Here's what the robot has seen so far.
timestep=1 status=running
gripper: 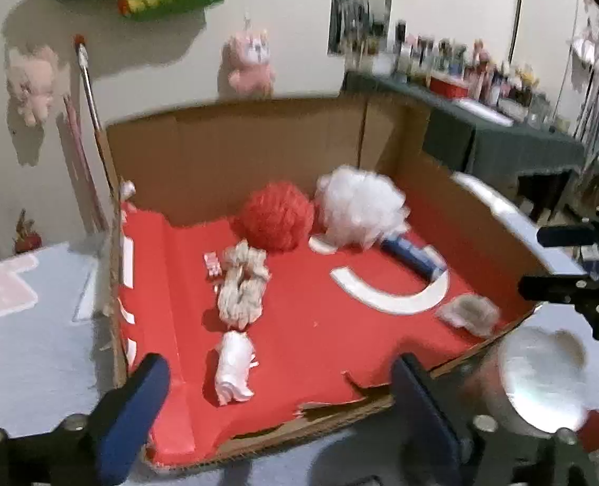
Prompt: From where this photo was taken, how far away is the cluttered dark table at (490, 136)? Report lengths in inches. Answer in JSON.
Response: {"estimate_in": 31.4}

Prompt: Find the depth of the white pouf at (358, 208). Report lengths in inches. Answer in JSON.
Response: {"estimate_in": 12.8}

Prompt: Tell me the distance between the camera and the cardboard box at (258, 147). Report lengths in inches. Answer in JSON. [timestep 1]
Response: {"estimate_in": 13.2}

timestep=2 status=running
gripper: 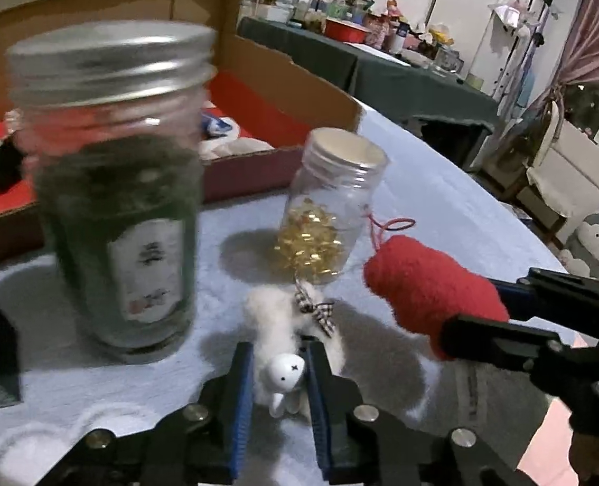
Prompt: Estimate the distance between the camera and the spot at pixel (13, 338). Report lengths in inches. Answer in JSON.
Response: {"estimate_in": 4.0}

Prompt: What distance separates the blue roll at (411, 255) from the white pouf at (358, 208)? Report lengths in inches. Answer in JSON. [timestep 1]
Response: {"estimate_in": 2.9}

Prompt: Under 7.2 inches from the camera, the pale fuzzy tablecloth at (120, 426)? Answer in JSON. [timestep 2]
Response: {"estimate": true}

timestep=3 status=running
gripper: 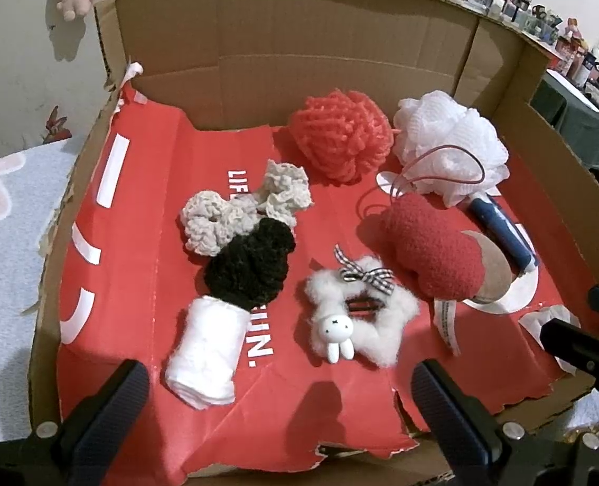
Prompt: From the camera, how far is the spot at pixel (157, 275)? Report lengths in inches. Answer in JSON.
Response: {"estimate_in": 6.0}

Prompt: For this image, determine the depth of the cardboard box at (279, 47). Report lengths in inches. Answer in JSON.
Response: {"estimate_in": 8.3}

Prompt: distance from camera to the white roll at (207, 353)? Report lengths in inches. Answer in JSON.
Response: {"estimate_in": 5.0}

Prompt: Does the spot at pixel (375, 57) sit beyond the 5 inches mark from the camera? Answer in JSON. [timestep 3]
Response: {"estimate": true}

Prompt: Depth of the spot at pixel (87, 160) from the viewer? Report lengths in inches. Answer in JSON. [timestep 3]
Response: {"estimate_in": 5.3}

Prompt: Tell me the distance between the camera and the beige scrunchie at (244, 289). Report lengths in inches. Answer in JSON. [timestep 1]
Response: {"estimate_in": 9.9}

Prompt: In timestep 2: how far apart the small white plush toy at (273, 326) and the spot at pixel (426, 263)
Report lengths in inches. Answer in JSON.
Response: {"estimate_in": 2.7}

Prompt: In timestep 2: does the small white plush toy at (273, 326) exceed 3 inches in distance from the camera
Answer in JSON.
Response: {"estimate": true}

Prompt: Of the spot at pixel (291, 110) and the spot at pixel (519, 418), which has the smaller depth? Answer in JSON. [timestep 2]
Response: {"estimate": "spot at pixel (519, 418)"}

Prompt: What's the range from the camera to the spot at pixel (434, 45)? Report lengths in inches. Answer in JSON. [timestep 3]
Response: {"estimate_in": 8.7}

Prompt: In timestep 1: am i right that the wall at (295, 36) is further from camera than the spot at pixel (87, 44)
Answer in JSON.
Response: {"estimate": true}

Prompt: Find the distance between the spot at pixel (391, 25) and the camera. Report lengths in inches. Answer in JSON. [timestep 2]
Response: {"estimate_in": 44.2}

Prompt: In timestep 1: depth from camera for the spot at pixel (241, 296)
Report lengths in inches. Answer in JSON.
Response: {"estimate_in": 9.9}

